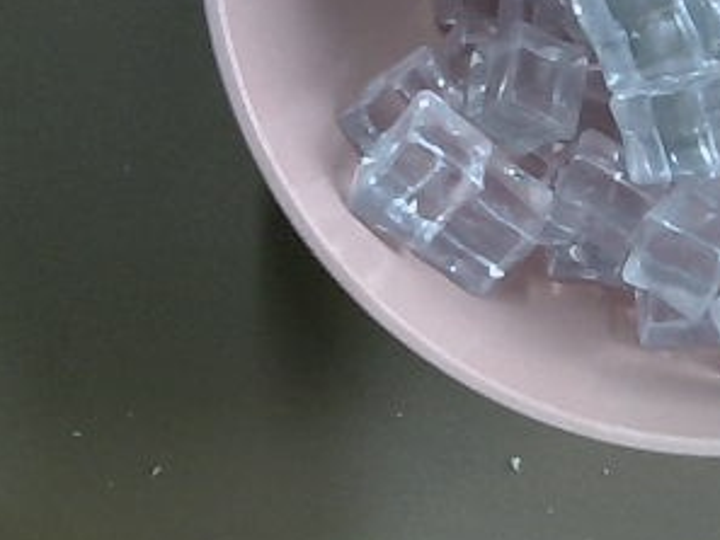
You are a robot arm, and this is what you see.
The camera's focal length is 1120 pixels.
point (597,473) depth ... 313 millimeters
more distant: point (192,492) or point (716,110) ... Point (192,492)
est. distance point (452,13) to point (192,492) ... 151 millimeters
